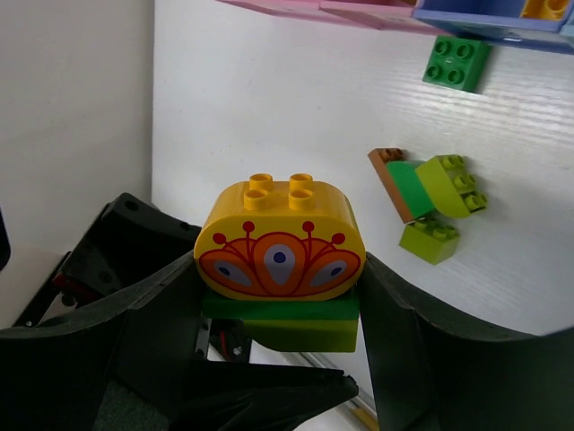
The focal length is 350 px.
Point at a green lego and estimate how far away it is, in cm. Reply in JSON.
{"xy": [457, 62], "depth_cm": 23.6}
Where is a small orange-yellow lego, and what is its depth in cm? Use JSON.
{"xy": [278, 240], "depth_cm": 12.1}
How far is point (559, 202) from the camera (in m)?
0.22
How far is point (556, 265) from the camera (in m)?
0.23
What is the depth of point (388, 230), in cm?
31.6
